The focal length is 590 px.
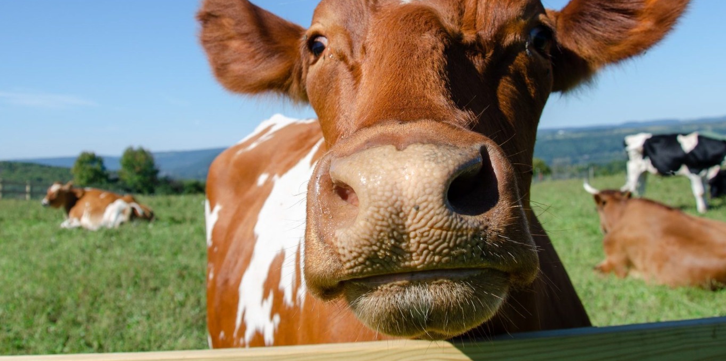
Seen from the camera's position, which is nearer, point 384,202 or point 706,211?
point 384,202

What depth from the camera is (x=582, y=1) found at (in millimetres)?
2733

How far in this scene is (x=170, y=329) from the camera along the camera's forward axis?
5.96 metres

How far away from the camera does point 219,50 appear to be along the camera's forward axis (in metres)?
3.35

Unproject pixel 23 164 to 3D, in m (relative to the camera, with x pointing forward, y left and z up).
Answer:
(77.95, 45.86, 2.21)

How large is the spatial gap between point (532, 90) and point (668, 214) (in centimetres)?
705

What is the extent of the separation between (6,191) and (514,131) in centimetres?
3486

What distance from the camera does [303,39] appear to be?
8.62ft

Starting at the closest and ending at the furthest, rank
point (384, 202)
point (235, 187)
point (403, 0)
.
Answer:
point (384, 202), point (403, 0), point (235, 187)

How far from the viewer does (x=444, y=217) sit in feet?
4.01

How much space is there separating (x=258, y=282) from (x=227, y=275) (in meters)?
0.85

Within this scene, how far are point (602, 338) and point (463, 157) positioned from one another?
74 cm

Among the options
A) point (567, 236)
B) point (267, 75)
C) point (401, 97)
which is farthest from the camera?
point (567, 236)

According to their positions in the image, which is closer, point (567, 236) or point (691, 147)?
point (567, 236)

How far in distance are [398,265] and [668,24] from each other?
230 cm

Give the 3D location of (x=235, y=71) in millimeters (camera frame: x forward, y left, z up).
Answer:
(3279, 720, 618)

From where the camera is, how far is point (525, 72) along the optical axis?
87.4 inches

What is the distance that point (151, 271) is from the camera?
8.69 metres

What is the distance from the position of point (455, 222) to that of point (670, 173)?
15.4 m

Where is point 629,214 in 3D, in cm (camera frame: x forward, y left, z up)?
(864, -384, -49)

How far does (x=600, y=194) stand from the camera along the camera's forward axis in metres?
10.7

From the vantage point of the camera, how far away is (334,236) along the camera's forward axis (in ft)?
4.38

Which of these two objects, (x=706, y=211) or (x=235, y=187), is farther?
(x=706, y=211)
